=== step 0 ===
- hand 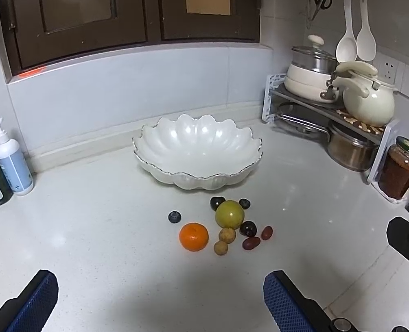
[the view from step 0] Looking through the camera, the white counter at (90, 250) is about 361 millimeters away.
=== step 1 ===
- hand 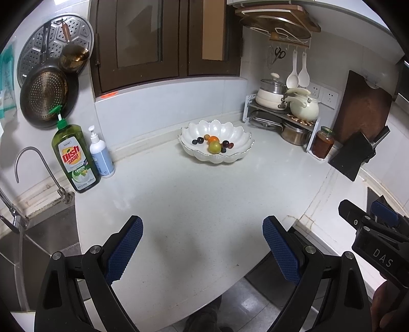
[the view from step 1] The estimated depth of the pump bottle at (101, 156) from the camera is 425 millimeters.
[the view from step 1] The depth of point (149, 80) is 531 millimeters.
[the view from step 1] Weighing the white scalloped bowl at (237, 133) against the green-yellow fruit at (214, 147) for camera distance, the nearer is the green-yellow fruit.
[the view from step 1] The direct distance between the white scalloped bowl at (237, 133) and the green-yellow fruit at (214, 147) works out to 163 millimeters.
